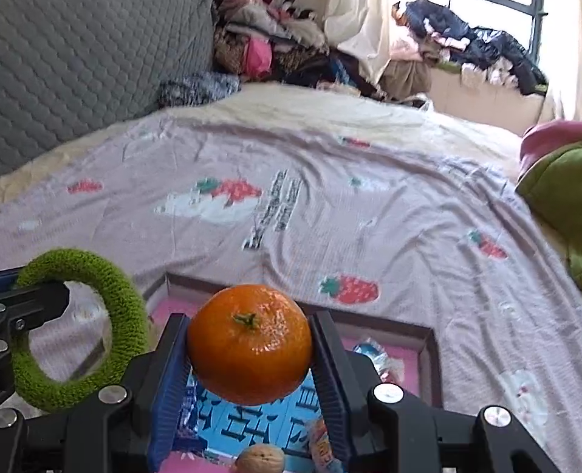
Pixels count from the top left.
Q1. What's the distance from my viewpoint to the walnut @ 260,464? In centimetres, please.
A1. 22.4

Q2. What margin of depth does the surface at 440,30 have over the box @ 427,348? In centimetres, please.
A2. 210.5

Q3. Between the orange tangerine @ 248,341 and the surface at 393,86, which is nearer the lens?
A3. orange tangerine @ 248,341

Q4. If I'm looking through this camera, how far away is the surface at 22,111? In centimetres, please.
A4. 68.7

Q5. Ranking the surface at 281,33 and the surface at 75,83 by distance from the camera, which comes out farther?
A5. surface at 281,33

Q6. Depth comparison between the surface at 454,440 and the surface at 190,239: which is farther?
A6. surface at 190,239

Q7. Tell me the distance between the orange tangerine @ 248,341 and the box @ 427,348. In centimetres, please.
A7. 31.0

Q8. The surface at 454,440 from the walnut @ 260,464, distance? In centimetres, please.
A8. 20.3

